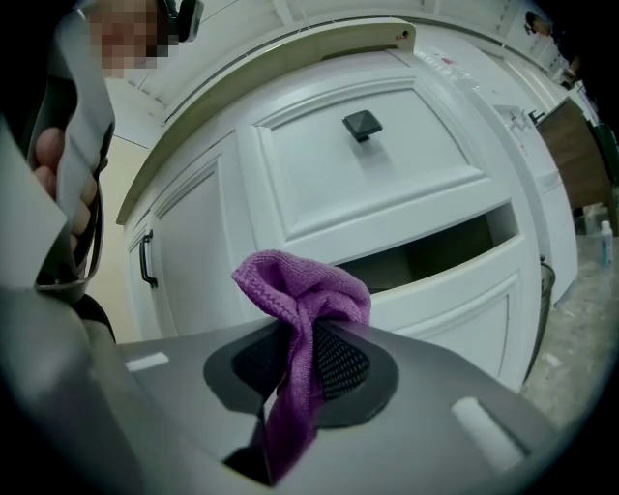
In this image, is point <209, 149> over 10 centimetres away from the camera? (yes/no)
Yes

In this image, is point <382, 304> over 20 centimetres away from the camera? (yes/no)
No

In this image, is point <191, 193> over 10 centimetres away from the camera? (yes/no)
Yes

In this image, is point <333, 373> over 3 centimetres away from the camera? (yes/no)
Yes

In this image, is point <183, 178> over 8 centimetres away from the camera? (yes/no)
Yes

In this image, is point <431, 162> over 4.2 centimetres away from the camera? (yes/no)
Yes

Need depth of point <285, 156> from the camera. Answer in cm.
Roughly 14.3 centimetres

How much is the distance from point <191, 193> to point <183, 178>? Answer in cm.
Roughly 4.9 centimetres

